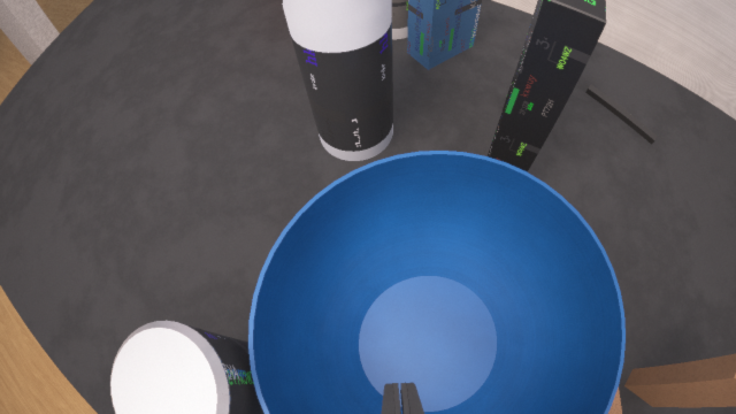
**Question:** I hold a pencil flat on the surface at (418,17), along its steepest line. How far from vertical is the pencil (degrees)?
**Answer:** 0°

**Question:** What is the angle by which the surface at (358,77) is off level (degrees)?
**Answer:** 90°

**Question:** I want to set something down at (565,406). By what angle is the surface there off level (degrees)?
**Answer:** 77°

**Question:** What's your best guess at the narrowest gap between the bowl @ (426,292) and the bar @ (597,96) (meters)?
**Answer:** 0.212 metres

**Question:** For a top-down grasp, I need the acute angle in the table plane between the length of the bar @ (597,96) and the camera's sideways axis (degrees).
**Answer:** 45°

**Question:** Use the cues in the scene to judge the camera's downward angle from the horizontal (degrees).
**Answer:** 65°

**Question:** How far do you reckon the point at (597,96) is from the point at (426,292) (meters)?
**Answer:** 0.270 metres

